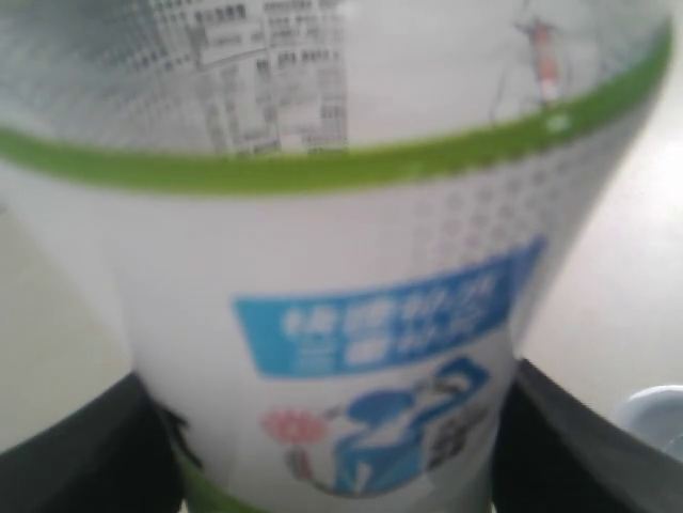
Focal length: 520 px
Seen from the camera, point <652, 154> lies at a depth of 28.2 centimeters.
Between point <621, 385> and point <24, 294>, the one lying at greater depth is point <24, 294>.
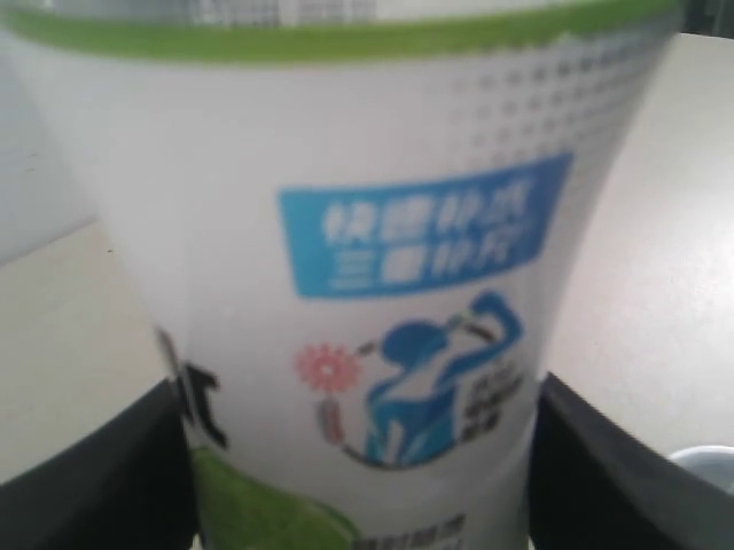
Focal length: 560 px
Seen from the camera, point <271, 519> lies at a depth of 6.3 centimeters.
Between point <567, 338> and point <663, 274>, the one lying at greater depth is point <663, 274>.
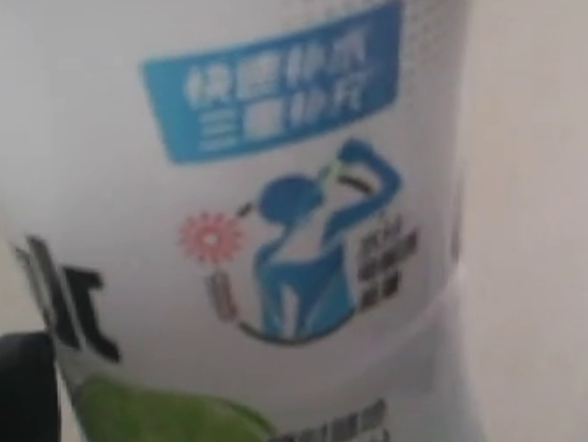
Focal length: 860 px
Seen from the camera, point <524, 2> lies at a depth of 38.0 centimeters.
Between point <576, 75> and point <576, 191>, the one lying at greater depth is point <576, 75>.
